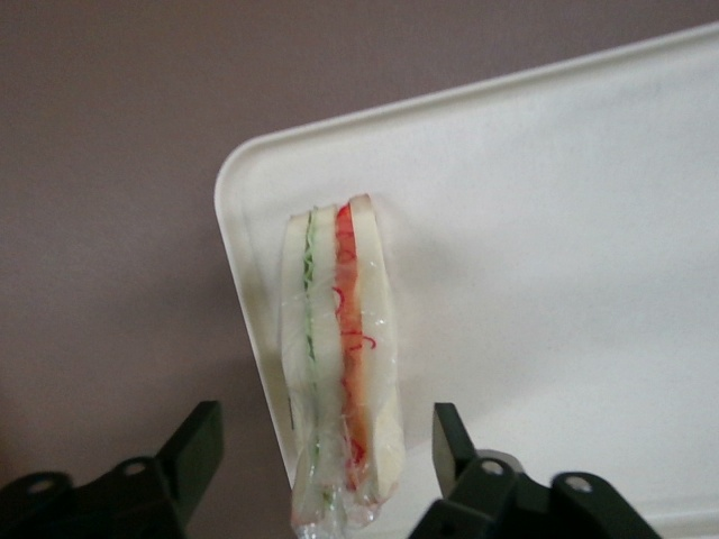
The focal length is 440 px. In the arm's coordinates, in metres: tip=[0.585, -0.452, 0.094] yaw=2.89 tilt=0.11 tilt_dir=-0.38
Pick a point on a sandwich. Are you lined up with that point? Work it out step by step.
Sandwich: pixel (343, 359)
Where the gripper would land: (338, 394)
Error right in the image ~ 0.002 m
Error up in the image ~ 0.013 m
Image right, in the arm's axes = (cos(yaw), sin(yaw)) = (cos(2.89), sin(2.89)) = (-0.969, 0.249)
Image up, in the arm's axes = (-sin(yaw), cos(yaw)) = (-0.249, -0.969)
Move = error right * image right + error up * image up = 0.002 * (-0.969, 0.249) + 0.013 * (-0.249, -0.969) = (-0.005, -0.012) m
Target = tip + move = (0.585, -0.452) + (-0.005, -0.012) = (0.580, -0.464) m
Distance to move = sqrt((-0.005)**2 + (-0.012)**2) = 0.013 m
Lined up (within 0.02 m)? 0.013 < 0.02, so yes
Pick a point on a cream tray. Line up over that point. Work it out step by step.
Cream tray: pixel (539, 225)
Where the gripper would land: (338, 394)
Error right in the image ~ 0.098 m
Error up in the image ~ 0.066 m
Image right, in the arm's axes = (cos(yaw), sin(yaw)) = (cos(2.89), sin(2.89)) = (-0.969, 0.249)
Image up, in the arm's axes = (-sin(yaw), cos(yaw)) = (-0.249, -0.969)
Move = error right * image right + error up * image up = 0.098 * (-0.969, 0.249) + 0.066 * (-0.249, -0.969) = (-0.111, -0.040) m
Target = tip + move = (0.585, -0.452) + (-0.111, -0.040) = (0.474, -0.492) m
Distance to move = sqrt((-0.111)**2 + (-0.040)**2) = 0.118 m
Lined up before the move (within 0.02 m)? 0.118 >= 0.02, so no
